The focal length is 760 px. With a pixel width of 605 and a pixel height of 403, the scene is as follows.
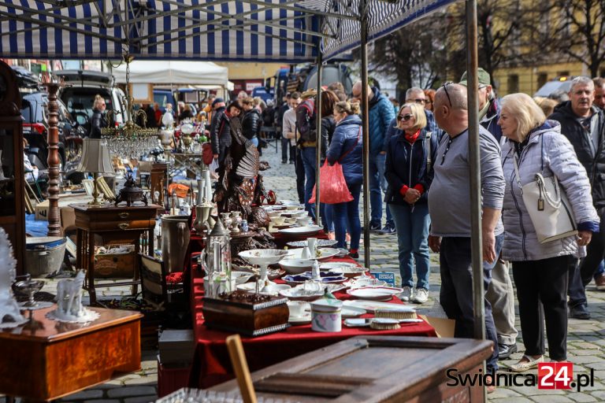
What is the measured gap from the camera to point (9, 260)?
3.25 m

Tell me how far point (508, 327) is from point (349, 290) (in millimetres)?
1732

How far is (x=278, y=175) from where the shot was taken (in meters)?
18.6

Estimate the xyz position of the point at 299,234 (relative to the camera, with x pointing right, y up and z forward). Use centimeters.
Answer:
(-2, -26, 580)

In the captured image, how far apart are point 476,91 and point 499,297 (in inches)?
82.7

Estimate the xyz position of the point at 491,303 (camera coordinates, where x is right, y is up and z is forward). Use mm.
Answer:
(1305, -702, 5219)

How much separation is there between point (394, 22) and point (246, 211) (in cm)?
169

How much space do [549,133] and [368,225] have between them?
1.76 meters

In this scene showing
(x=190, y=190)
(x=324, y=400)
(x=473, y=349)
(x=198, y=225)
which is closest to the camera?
(x=324, y=400)

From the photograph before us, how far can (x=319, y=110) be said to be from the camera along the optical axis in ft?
26.9

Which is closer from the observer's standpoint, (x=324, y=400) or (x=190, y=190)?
(x=324, y=400)

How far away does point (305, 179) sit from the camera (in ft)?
38.8

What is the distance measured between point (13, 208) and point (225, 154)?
5.90 ft

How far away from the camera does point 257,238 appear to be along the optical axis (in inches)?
192

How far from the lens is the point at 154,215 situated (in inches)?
269

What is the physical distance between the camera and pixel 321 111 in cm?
945

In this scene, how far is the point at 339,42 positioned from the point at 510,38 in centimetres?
3297

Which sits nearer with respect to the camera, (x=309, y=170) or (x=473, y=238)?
(x=473, y=238)

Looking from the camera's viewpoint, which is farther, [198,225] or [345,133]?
[345,133]

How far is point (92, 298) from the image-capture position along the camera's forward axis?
21.1ft

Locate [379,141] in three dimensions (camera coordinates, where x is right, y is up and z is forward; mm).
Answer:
(1005, 788, 9914)

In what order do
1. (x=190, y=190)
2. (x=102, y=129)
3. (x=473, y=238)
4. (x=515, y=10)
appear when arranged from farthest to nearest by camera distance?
(x=515, y=10)
(x=190, y=190)
(x=102, y=129)
(x=473, y=238)

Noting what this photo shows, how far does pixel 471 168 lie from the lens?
3.63 m
